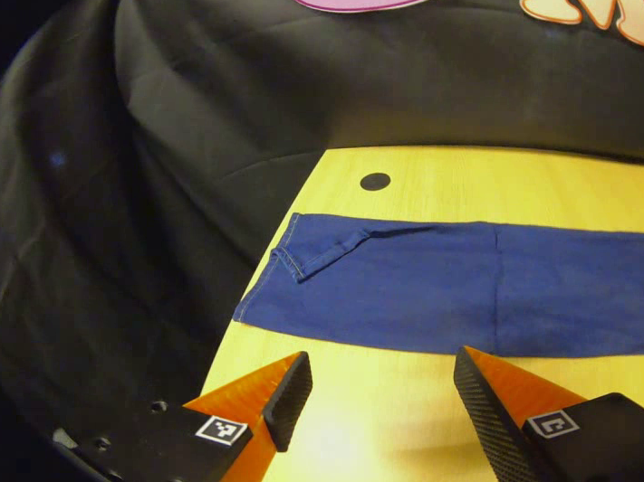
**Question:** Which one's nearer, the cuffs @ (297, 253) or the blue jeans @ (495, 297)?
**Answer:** the blue jeans

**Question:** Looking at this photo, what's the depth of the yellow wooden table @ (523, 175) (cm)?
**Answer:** 42.4cm

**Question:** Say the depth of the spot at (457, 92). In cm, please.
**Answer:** 42.4cm

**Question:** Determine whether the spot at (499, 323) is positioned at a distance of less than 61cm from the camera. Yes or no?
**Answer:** yes

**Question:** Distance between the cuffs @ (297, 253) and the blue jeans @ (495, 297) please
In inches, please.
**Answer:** 11.6in

